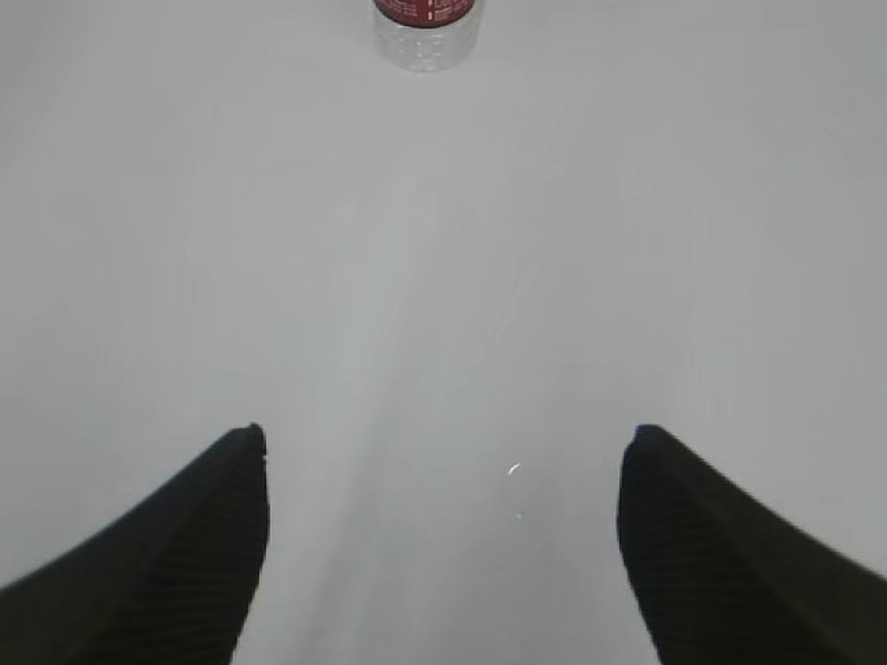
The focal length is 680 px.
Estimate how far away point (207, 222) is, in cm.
37.2
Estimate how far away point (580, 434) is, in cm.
32.6
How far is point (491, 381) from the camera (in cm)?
33.6
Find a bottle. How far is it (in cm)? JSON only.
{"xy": [426, 35], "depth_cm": 39.4}
